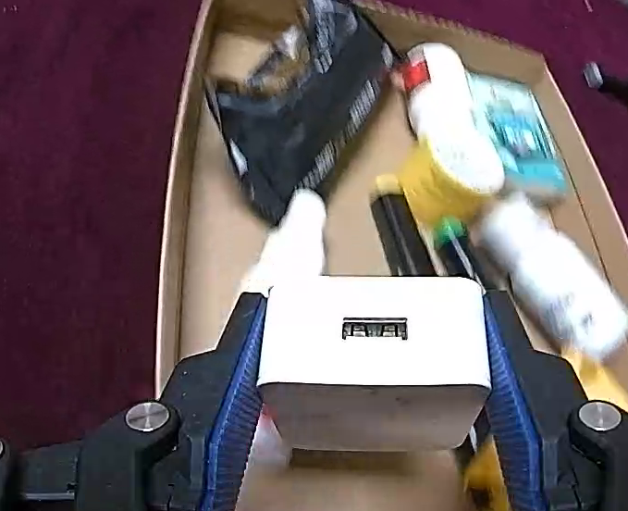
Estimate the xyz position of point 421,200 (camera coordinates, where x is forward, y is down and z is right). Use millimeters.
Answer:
(240, -23, 46)

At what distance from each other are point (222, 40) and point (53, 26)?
87 mm

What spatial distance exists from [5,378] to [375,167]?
0.181 m

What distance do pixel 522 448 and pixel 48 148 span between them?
0.192 meters

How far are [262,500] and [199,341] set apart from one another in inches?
2.23

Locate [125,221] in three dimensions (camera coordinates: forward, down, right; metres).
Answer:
(0.199, -0.011, -0.069)

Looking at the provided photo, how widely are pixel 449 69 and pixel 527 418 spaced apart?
225 mm

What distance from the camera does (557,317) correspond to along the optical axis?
223 millimetres

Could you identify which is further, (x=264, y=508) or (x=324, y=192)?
(x=324, y=192)

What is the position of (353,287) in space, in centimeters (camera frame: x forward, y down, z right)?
(11.4, 0.6, 0.8)

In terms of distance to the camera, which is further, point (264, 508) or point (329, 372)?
point (264, 508)

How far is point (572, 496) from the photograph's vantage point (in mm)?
67

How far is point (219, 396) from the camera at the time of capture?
0.303ft

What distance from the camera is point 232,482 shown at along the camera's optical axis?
8.6 cm

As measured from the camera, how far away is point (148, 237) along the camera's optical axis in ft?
0.653

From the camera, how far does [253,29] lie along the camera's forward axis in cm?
27.8

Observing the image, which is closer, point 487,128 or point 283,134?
point 283,134

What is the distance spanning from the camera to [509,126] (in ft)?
0.949

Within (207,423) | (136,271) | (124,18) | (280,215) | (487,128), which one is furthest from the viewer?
(487,128)

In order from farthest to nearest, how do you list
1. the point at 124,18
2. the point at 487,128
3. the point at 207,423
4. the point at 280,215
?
1. the point at 487,128
2. the point at 124,18
3. the point at 280,215
4. the point at 207,423

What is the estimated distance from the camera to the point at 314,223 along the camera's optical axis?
0.206 metres

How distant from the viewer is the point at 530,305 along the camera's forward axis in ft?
0.766

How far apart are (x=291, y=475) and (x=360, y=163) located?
0.467 ft
